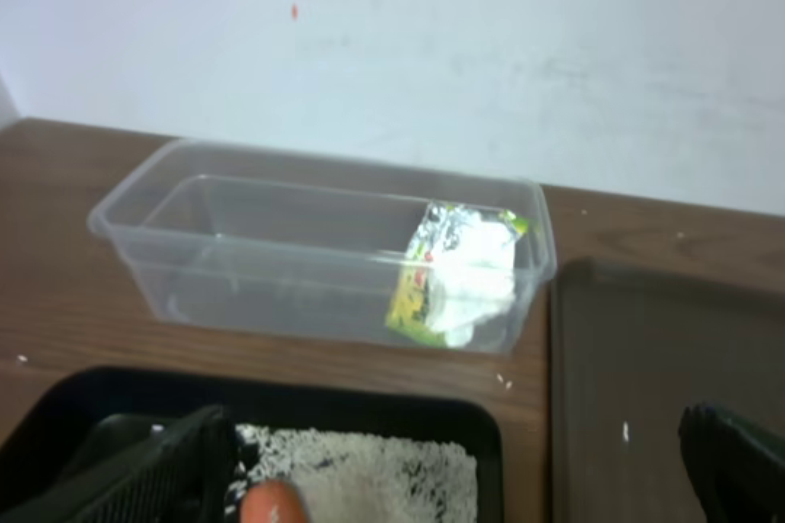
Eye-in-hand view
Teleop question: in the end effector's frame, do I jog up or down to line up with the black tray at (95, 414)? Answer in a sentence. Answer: In the gripper's own frame, the vertical direction toward the black tray at (95, 414) is down.
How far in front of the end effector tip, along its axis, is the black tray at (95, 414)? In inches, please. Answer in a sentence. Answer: The remaining forward travel before the fingers are even with the black tray at (95, 414) is 6.0 inches.
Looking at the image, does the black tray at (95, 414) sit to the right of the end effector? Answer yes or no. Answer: No.
